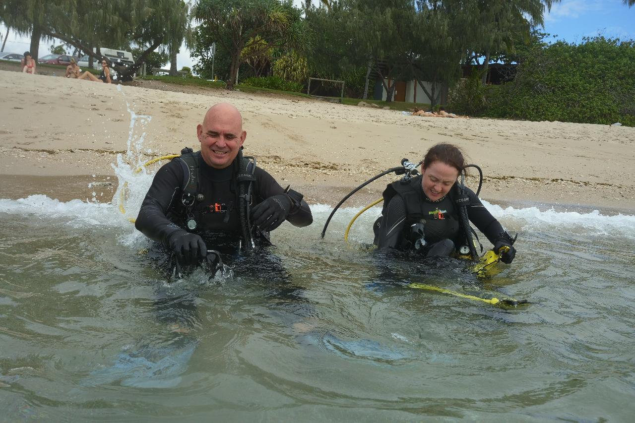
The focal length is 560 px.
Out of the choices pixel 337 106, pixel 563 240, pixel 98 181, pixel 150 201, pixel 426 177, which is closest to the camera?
pixel 150 201

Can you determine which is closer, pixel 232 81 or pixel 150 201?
pixel 150 201

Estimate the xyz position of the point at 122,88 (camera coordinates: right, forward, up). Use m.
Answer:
(-4.03, 11.62, 2.54)

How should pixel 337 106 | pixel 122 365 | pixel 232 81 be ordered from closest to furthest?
1. pixel 122 365
2. pixel 337 106
3. pixel 232 81

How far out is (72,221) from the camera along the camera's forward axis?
16.5ft

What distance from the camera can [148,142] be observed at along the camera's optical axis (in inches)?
342

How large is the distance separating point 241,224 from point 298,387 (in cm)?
136

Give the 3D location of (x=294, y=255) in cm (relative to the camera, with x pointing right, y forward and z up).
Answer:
(-18, 438, -34)

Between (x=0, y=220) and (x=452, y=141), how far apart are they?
800cm

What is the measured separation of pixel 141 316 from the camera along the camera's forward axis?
2820 millimetres

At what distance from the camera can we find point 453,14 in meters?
20.4

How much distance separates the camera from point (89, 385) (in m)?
2.10

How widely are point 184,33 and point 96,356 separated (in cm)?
2244

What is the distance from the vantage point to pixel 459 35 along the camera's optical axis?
20.3m

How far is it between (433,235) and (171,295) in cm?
191

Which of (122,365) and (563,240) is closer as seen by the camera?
(122,365)

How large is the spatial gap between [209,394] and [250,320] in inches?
29.9

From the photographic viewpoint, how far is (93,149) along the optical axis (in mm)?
8102

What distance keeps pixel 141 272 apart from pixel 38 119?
257 inches

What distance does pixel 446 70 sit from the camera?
829 inches

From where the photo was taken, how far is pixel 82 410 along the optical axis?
1932 millimetres

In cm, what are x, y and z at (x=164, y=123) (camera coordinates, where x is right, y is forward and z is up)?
(-257, 945, 148)

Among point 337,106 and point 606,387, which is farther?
point 337,106
